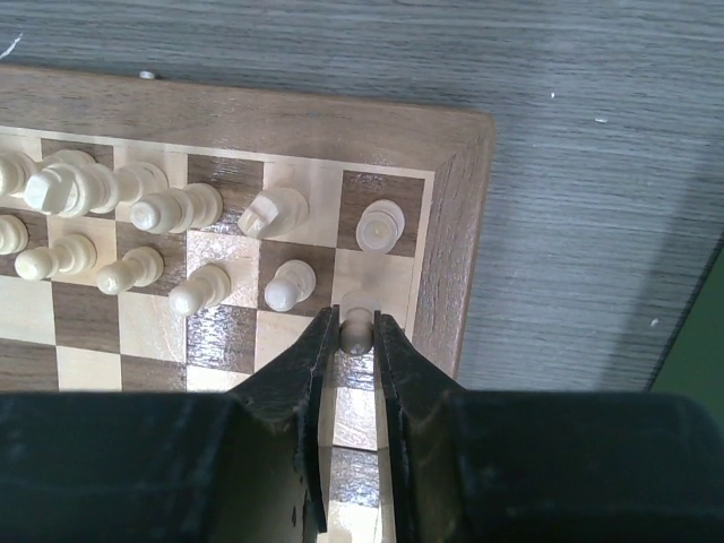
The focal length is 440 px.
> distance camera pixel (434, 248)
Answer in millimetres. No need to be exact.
169 mm.
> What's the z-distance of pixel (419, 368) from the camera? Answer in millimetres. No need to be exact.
94 mm.
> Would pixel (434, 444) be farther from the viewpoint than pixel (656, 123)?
No.
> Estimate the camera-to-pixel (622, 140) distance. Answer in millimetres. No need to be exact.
176 mm.
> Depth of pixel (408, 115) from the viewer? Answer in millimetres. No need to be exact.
159 mm.
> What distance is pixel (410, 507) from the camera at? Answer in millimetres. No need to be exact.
64 mm.
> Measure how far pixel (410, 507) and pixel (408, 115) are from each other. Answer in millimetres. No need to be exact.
131 mm.
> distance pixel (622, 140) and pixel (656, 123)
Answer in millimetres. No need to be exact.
14 mm.
